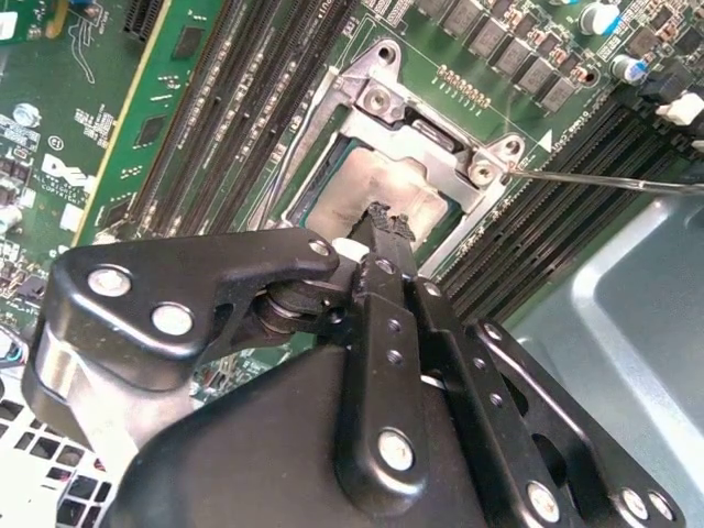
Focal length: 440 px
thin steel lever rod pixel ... 594,182
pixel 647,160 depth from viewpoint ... 6.3in
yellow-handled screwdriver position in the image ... can't see any yellow-handled screwdriver
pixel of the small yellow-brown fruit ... not in this picture
